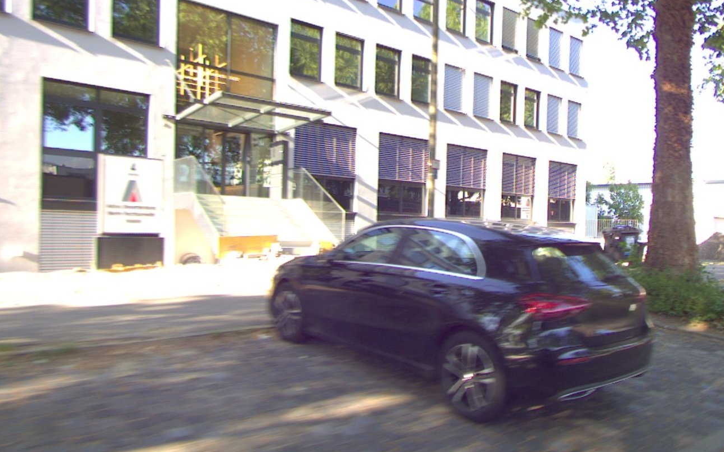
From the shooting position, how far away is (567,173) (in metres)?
28.6

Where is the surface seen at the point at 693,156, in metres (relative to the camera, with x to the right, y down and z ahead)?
(5.19, -1.05, 8.31)

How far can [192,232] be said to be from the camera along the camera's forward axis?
18.0m

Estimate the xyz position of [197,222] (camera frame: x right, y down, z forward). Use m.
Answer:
(-4.97, -0.10, 17.62)

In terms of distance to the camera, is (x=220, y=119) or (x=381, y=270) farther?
(x=220, y=119)

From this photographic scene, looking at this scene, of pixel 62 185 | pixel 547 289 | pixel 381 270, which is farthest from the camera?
pixel 62 185

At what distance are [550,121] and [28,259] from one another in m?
22.8

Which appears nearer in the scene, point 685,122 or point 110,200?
point 685,122

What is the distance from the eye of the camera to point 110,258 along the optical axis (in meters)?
12.3

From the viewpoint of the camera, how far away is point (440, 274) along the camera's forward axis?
171 inches

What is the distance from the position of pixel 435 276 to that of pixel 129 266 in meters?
9.47

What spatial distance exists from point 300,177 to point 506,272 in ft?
46.1

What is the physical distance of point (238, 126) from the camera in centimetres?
1818

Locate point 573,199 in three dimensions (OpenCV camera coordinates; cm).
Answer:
(1138, -139, 2911)

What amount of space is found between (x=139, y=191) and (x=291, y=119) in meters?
7.54

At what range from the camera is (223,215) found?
15231 millimetres

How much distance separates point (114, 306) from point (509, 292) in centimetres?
537

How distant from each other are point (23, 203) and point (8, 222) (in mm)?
581

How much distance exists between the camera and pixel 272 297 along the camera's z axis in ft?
21.4

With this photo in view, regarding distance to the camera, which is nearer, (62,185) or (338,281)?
(338,281)

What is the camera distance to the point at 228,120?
17.9m

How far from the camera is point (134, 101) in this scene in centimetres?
1809

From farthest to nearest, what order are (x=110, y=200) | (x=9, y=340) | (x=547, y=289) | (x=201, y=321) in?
(x=110, y=200)
(x=201, y=321)
(x=9, y=340)
(x=547, y=289)
